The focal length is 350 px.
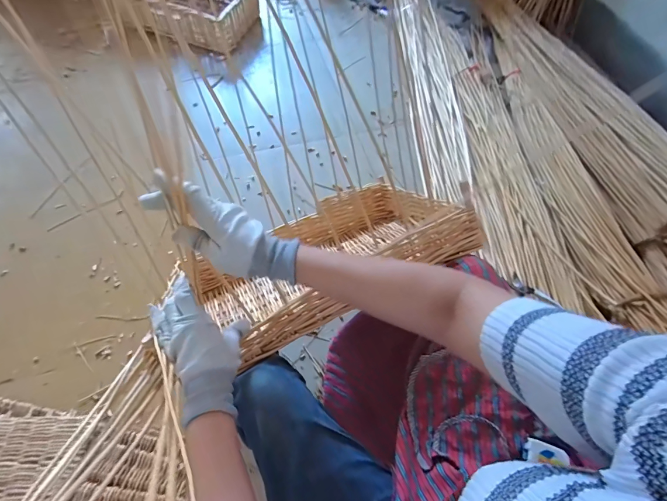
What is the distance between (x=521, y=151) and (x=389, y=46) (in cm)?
69.2

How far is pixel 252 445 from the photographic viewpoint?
0.477 m

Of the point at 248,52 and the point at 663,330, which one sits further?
the point at 248,52

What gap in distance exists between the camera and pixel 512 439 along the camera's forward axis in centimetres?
48.4

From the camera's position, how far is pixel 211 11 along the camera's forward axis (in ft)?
5.128

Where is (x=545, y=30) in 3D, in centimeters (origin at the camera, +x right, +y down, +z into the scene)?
(87.8, -91.0, 144.7)

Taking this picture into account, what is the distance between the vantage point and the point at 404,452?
0.509 meters

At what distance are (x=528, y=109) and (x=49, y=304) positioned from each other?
5.430 ft

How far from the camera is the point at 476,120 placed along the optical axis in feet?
4.176

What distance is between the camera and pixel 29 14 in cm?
140.6

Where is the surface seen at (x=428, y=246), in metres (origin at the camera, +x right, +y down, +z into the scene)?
(0.164, -0.008, 0.602)

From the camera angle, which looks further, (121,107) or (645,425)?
(121,107)

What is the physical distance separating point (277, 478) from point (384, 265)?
0.298m

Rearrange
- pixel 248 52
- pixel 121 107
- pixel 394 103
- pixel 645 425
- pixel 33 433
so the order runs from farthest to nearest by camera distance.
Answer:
pixel 121 107 > pixel 248 52 > pixel 394 103 > pixel 33 433 > pixel 645 425

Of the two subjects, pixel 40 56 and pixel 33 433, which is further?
pixel 40 56

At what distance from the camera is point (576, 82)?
50.29 inches

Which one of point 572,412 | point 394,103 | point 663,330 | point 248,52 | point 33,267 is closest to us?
point 572,412

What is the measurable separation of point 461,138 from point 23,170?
4.994 ft

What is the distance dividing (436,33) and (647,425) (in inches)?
62.90

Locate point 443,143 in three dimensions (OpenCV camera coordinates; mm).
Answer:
(393, -379, 1244)

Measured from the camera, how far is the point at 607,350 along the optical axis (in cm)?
23.6

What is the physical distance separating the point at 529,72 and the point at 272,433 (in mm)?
1528

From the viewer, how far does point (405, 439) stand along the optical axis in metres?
0.524
